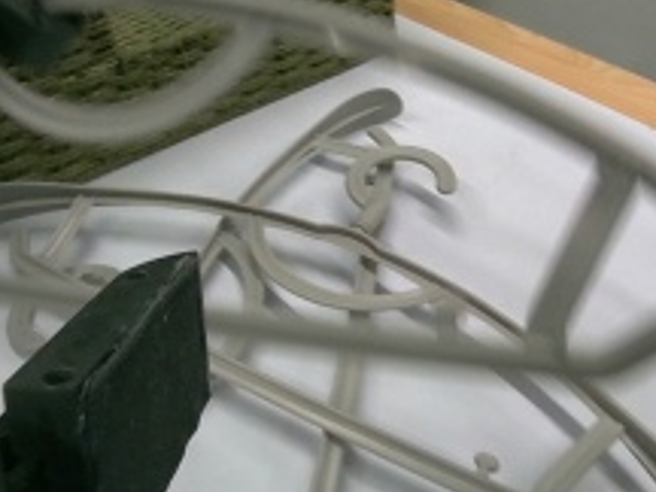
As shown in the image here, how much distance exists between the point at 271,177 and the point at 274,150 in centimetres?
4.5

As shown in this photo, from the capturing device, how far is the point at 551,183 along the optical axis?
41.3cm

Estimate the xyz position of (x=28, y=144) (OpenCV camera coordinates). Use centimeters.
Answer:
(-17.7, -6.1, 41.0)

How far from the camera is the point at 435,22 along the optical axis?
24.19 inches

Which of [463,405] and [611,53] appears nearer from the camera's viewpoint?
[463,405]

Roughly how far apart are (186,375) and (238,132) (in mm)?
401

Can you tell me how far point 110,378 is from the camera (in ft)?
0.23

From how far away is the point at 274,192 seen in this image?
1.397 ft

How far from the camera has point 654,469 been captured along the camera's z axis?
0.814ft

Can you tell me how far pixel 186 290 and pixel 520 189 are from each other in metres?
0.35

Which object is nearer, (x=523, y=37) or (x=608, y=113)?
(x=608, y=113)

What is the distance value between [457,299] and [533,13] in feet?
4.98

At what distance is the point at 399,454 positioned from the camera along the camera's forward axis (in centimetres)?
26.5

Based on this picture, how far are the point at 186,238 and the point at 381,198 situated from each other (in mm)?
118

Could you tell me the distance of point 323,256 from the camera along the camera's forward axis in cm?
37.8

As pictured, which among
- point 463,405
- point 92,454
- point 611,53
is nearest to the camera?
point 92,454

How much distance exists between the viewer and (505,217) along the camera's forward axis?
39.1cm

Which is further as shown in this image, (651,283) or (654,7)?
(654,7)

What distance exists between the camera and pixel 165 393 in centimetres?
8.5

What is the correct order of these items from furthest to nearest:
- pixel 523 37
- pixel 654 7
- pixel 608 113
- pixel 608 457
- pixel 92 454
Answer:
pixel 654 7 → pixel 523 37 → pixel 608 113 → pixel 608 457 → pixel 92 454

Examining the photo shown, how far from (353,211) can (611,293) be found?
0.16 metres

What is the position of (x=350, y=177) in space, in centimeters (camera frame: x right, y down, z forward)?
(1.4, -4.0, 38.8)

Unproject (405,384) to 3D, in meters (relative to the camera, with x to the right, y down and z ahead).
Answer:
(0.037, 0.065, 0.310)
